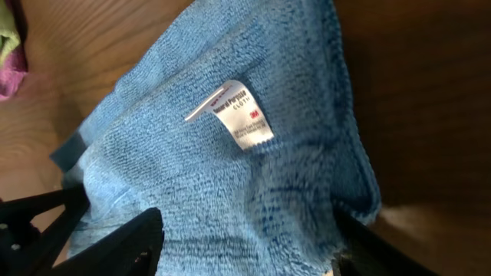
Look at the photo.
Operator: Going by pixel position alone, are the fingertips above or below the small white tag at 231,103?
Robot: Below.
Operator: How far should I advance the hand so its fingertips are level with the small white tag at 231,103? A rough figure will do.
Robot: 3 cm.
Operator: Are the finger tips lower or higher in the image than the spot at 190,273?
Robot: Higher.
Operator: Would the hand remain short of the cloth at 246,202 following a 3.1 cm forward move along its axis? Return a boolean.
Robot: False
